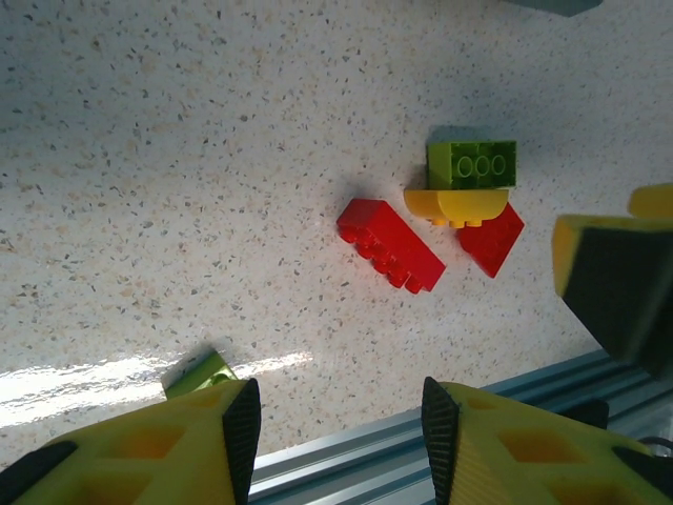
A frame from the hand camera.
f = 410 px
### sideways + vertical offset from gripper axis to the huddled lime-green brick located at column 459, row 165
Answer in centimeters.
Right by 7.2 cm / up by 0.4 cm.

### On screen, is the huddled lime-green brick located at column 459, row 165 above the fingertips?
Yes.

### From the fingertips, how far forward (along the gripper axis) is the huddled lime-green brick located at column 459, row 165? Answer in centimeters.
Around 18.8 cm.

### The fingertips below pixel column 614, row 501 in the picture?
No.

